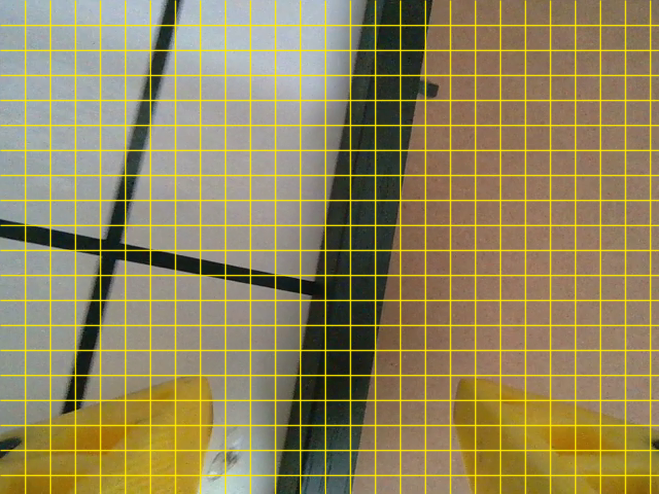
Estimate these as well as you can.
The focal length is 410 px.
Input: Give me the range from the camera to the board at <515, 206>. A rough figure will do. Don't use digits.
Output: six inches
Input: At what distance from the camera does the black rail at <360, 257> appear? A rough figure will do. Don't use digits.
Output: four inches
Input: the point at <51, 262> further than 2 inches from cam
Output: yep
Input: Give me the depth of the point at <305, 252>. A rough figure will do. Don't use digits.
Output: five inches
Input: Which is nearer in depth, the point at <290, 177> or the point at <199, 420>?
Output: the point at <199, 420>
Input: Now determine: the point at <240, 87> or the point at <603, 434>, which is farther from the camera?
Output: the point at <240, 87>
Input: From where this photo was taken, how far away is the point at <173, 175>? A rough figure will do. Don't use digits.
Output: four inches
